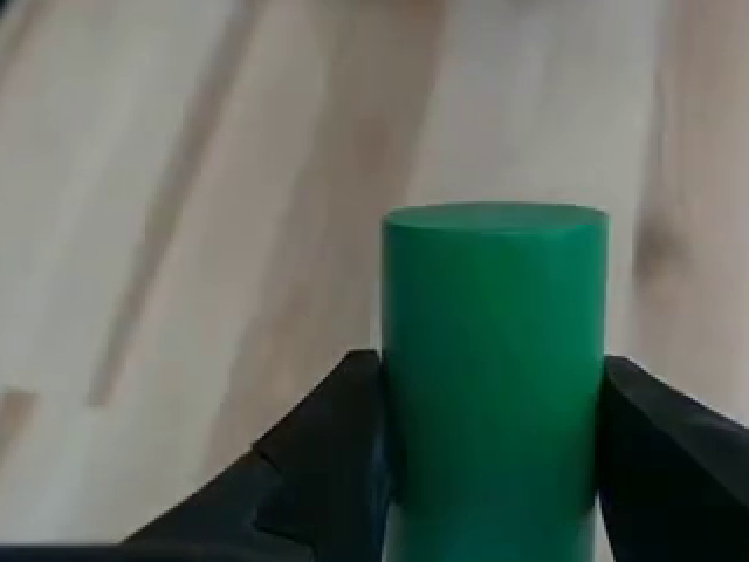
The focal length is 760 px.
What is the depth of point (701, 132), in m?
0.29
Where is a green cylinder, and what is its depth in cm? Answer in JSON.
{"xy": [492, 265], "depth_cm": 8.8}
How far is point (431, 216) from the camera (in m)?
0.10
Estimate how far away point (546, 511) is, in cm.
9.4
